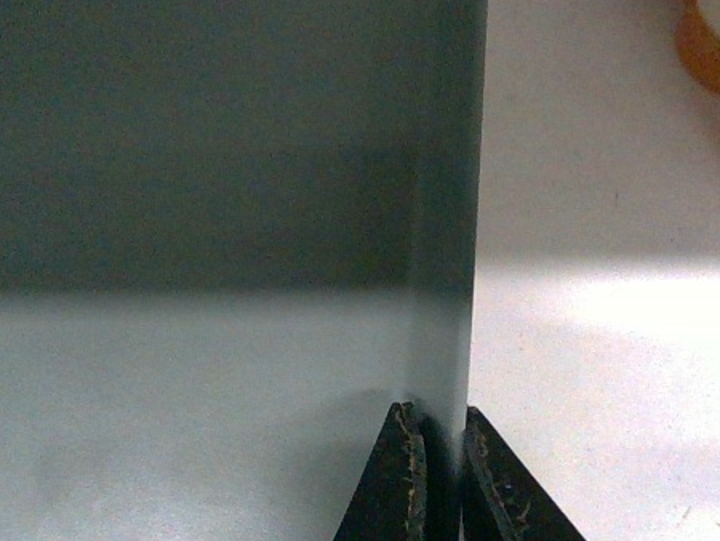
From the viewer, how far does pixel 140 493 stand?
0.102 m

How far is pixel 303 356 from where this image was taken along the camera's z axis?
0.109 meters

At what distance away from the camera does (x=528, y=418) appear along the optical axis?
0.193 metres

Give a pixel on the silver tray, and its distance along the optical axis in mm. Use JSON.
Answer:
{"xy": [135, 288], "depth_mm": 114}

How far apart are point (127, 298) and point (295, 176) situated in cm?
3.7

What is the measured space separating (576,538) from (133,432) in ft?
0.231

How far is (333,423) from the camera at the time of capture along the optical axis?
0.105 m

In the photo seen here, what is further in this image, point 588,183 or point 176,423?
point 588,183

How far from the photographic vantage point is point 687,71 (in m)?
0.253

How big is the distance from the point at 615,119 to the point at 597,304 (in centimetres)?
8.2

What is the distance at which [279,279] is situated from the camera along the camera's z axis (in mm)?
114

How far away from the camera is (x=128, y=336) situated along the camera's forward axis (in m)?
0.111

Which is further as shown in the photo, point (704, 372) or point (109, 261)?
point (704, 372)

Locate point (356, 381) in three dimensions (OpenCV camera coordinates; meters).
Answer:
(-0.001, 0.018, 0.107)

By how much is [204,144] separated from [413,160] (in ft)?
0.133

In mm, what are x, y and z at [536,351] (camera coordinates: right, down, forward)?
(56, 26, 203)

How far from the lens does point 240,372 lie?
10.8cm

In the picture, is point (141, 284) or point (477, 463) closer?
point (477, 463)
